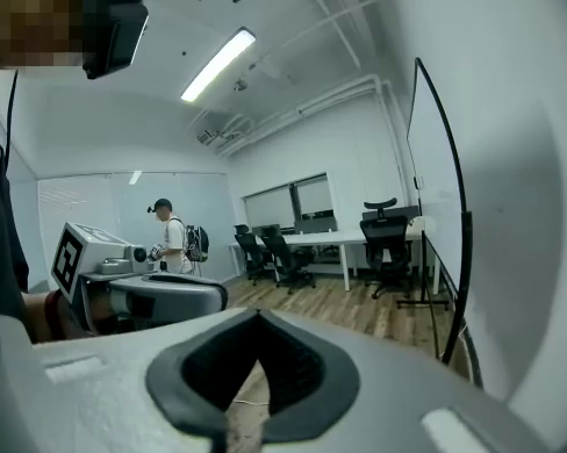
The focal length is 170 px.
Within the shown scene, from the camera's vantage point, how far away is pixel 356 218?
2670mm

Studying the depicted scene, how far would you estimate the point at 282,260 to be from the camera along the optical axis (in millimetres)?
2381

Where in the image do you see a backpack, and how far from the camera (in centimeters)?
[196, 243], 213.8 centimeters

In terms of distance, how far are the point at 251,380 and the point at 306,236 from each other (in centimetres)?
205.3

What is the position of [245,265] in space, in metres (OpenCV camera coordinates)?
(-0.785, 0.829, 3.598)

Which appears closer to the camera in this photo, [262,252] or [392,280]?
[392,280]

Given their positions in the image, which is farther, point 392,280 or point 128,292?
point 392,280

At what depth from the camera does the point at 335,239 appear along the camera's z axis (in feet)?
7.219

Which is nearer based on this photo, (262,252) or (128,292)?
(128,292)

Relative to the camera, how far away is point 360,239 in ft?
6.431

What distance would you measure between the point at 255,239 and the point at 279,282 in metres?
0.825

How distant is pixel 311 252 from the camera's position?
2632 millimetres

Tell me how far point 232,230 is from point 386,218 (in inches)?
112.52

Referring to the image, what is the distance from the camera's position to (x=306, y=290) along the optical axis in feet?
8.024

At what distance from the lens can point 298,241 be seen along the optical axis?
253.4cm

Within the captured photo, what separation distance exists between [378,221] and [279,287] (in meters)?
1.749

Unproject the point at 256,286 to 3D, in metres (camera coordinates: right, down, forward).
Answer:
(-0.451, 1.026, 2.888)

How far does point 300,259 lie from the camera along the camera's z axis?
2.506 m

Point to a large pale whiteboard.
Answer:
(437, 167)
